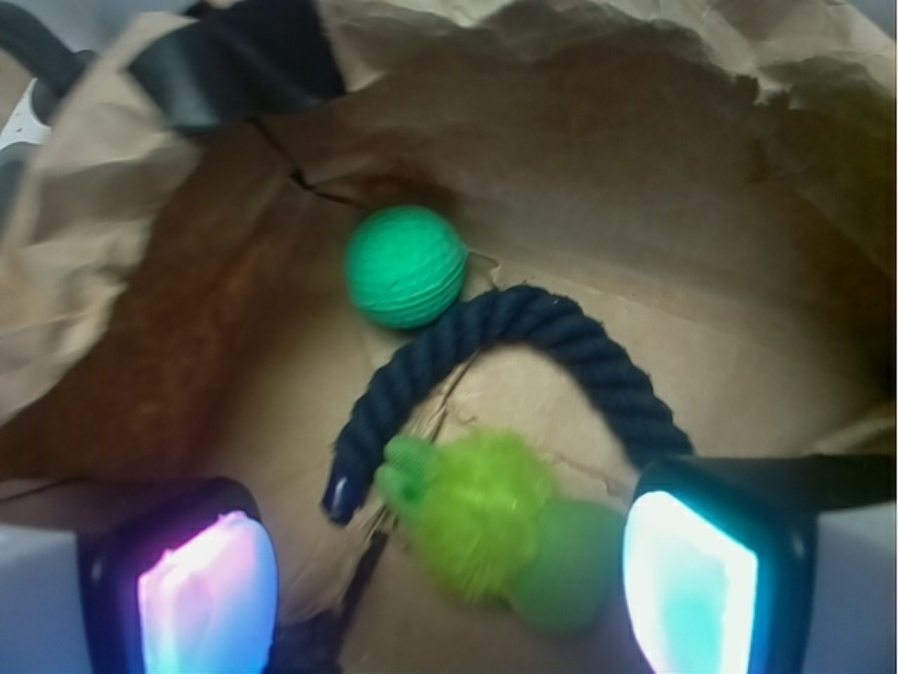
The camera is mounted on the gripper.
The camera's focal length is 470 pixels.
Prompt: please estimate depth for the ball at x=407, y=256
Say it as you would aloud.
Response: fourteen centimetres

Prompt: Quick check: width of the ball at x=407, y=256? Say it as you would aloud.
Response: four centimetres

